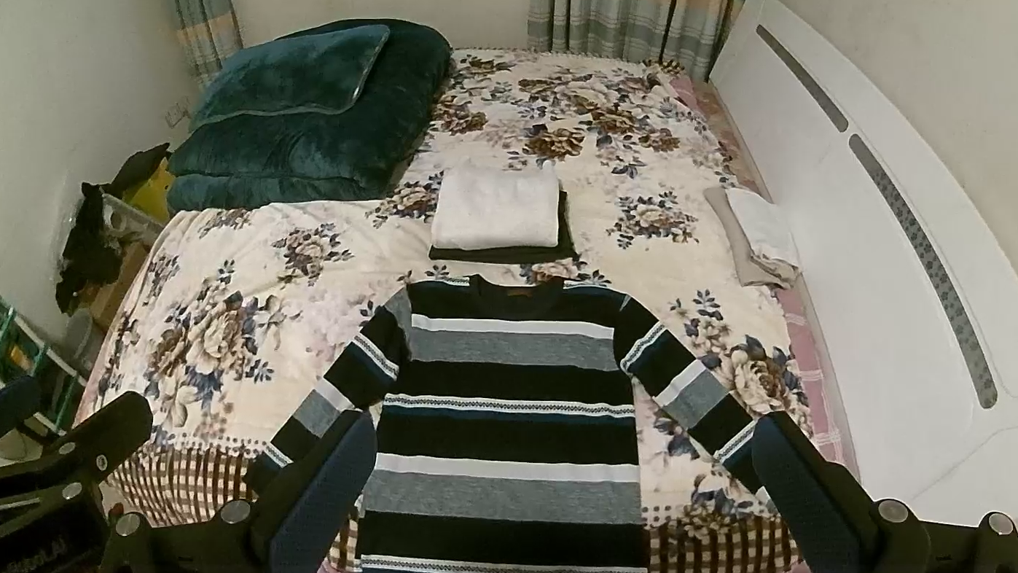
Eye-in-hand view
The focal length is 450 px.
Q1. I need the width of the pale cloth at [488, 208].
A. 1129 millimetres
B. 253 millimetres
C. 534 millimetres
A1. B.

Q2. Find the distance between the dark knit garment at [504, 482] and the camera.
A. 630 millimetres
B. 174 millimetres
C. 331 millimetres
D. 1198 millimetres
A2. A.

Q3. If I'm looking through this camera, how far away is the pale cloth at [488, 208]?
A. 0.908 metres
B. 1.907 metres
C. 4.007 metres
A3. A.

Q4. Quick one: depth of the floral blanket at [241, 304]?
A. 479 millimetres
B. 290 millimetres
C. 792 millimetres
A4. C.

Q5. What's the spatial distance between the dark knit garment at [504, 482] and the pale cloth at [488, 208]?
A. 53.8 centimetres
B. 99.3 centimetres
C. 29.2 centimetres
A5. A.

